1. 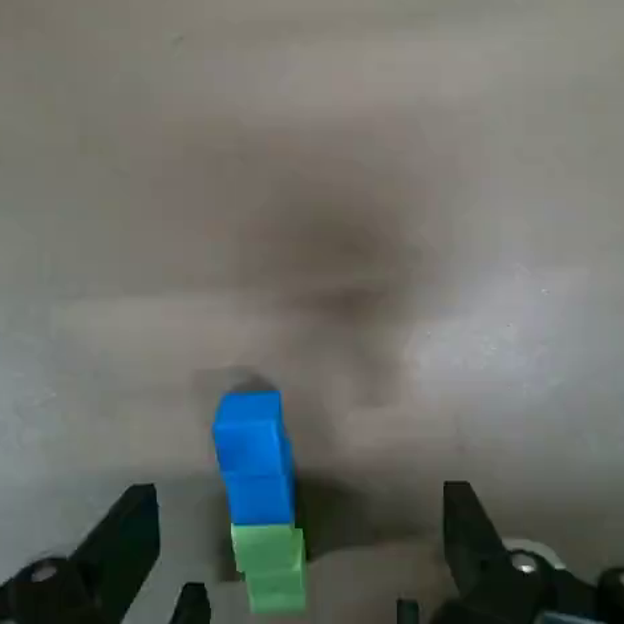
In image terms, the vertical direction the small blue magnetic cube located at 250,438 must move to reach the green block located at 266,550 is down.
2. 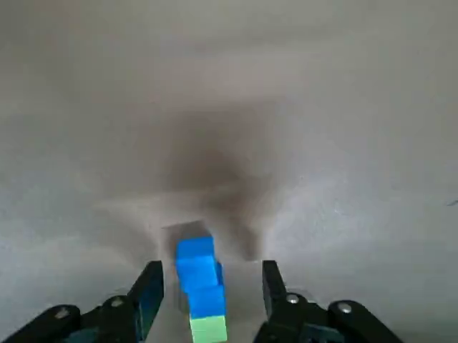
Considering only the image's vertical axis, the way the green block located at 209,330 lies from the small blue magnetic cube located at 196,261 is down.
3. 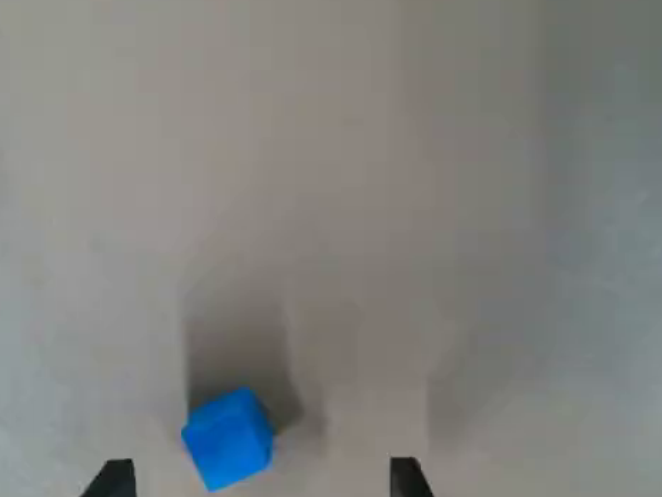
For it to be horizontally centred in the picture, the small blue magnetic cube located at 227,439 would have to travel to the right.
